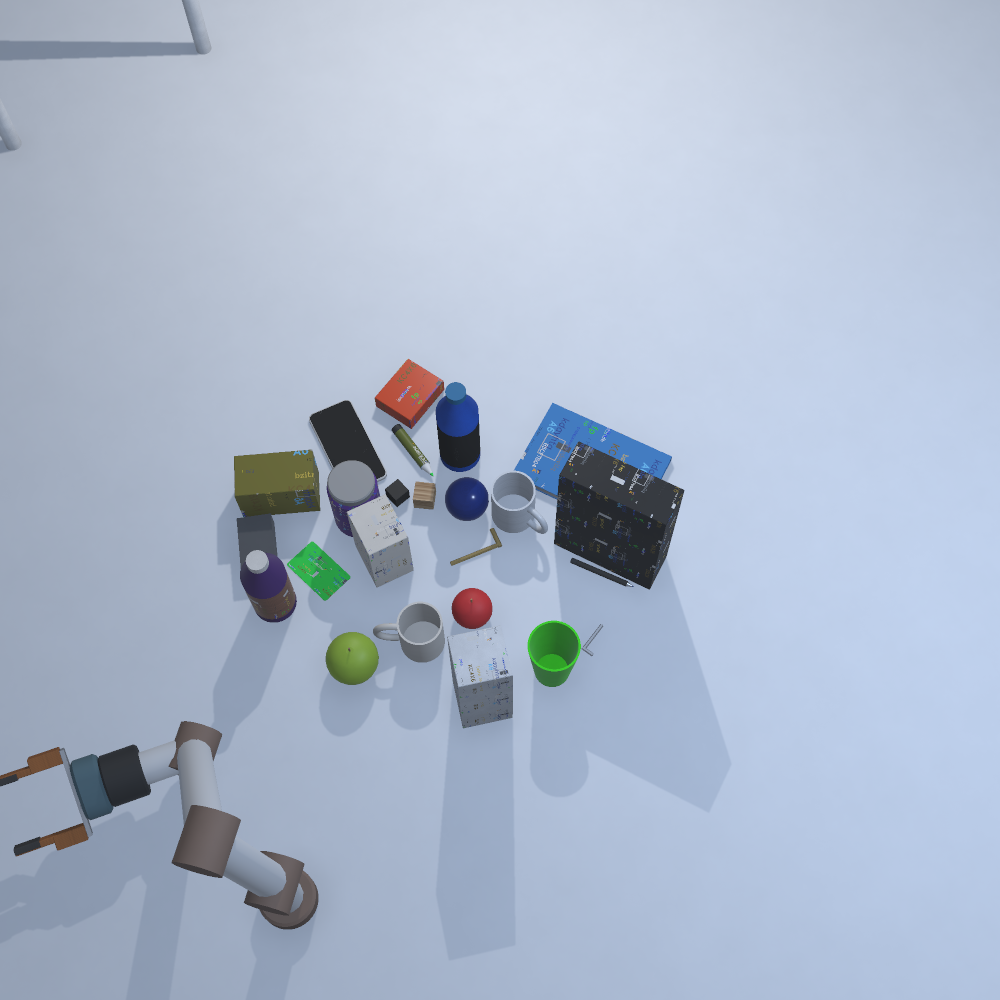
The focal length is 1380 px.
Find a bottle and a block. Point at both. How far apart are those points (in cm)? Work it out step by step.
Bottle: pixel (268, 586), depth ≈ 192.8 cm
Block: pixel (397, 493), depth ≈ 209.7 cm
Difference across the image ≈ 21.3 cm
Depth difference = 209.7 - 192.8 = 16.9 cm
Total distance = √(difference across the image² + depth difference²) = √(21.3² + 16.9²) = 27.2 cm
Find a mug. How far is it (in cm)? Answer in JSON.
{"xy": [416, 632], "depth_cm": 202.7}
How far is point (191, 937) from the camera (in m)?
1.852
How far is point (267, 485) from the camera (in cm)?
204.6
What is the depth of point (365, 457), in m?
2.143
